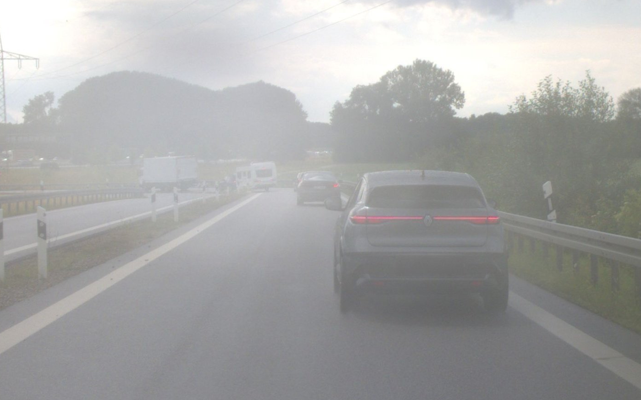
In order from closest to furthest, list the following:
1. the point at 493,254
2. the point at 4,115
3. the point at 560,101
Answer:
the point at 493,254
the point at 4,115
the point at 560,101

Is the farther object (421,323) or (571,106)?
(571,106)

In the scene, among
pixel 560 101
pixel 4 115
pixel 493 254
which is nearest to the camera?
pixel 493 254

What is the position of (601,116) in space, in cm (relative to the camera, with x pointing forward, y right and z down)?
(3849, 690, -204)

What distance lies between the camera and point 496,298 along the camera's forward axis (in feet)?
49.8

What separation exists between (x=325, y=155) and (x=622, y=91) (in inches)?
980

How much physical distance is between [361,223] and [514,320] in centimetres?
174

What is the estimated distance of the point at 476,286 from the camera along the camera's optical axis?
49.8 feet

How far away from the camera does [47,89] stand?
22.7 meters

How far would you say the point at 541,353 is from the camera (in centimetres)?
1499

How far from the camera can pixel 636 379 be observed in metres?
11.4

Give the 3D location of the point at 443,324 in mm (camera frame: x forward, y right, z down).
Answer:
(15142, 1181, 1190)

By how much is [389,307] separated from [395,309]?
64mm

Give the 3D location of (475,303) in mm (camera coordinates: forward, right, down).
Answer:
(15166, 1496, 990)

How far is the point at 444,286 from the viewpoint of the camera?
597 inches

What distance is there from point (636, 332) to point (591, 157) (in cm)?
2425

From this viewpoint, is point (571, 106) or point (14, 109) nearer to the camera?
point (14, 109)

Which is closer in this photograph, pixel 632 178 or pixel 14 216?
pixel 14 216

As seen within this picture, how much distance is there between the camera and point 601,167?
36.9 m

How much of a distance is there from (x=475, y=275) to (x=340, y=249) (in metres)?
1.32

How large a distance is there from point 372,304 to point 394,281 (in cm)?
30

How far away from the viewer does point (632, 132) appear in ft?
128

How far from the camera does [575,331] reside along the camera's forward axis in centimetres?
1485
